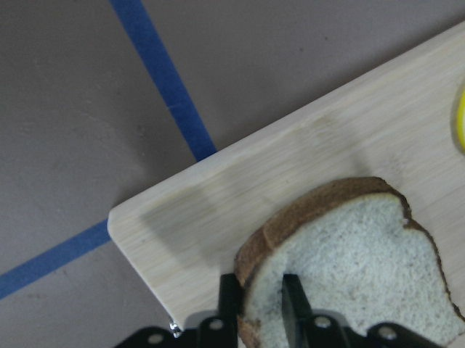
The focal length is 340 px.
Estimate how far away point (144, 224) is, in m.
0.124
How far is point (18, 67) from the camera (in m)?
0.108
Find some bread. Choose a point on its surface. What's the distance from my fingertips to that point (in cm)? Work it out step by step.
Where the fingertips would meet: pixel (258, 295), depth ≈ 16.0 cm
Bread: pixel (365, 262), depth ≈ 14.4 cm
Ahead = object depth - fingertip depth = 14.4 - 16.0 = -1.6 cm
Right of the fingertips ≈ 4.4 cm
Down from the fingertips ≈ -2.0 cm
Straight-line distance = √(ahead² + right² + down²) = √((-1.6)² + 4.4² + (-2.0)²) = 5.1 cm
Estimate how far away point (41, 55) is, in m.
0.108
